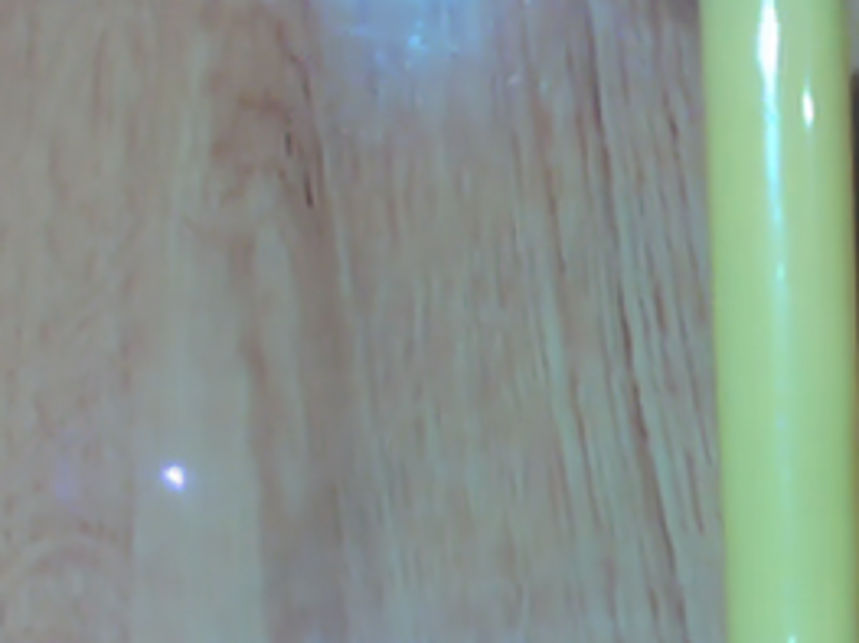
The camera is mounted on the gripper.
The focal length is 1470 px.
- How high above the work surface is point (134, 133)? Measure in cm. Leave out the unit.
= 0.0
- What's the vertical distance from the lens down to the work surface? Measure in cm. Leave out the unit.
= 27.2
